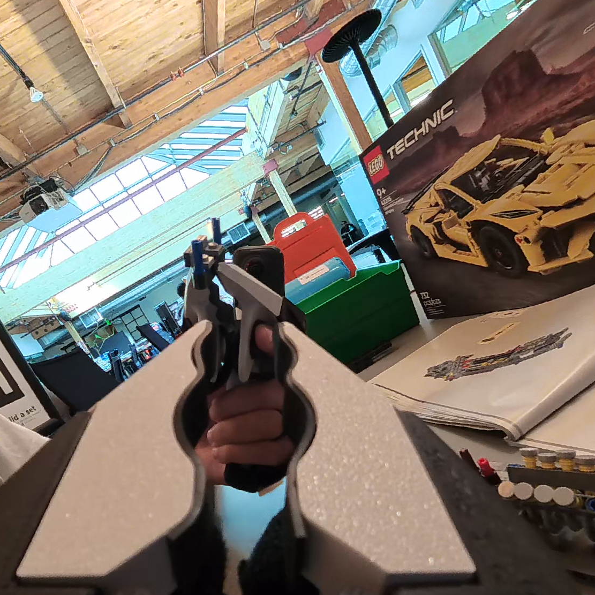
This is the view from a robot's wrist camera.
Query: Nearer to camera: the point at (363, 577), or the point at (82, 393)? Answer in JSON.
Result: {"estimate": "point at (363, 577)"}
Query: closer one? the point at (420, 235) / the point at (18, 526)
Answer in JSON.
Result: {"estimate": "point at (18, 526)"}
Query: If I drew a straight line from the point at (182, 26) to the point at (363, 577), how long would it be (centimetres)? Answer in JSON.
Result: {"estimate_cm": 540.3}
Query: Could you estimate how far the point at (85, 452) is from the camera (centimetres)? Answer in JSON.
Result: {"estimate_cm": 7.6}
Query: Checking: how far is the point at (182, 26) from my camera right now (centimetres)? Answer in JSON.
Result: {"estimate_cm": 464.9}
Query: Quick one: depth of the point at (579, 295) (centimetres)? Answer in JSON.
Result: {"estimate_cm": 43.7}
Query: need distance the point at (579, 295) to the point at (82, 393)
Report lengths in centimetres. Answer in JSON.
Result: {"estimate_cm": 149.3}
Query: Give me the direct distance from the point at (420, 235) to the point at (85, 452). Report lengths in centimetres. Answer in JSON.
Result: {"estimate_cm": 59.4}
